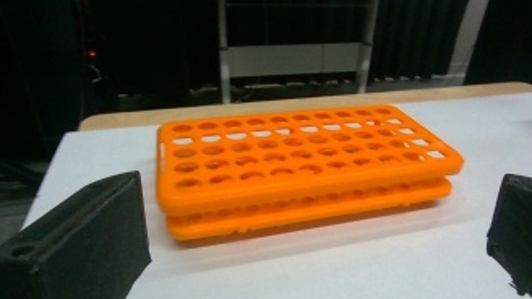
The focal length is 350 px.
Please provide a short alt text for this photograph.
A perforated plastic holder rests on a table between two dark gripper fingers.

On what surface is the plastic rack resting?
On a white tabletop.

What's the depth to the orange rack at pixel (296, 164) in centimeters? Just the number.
27.3

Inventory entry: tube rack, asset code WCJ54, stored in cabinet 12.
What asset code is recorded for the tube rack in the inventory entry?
The recorded asset code is WCJ54.

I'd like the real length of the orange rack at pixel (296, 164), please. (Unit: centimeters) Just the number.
24.1

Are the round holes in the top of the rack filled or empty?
They appear empty.

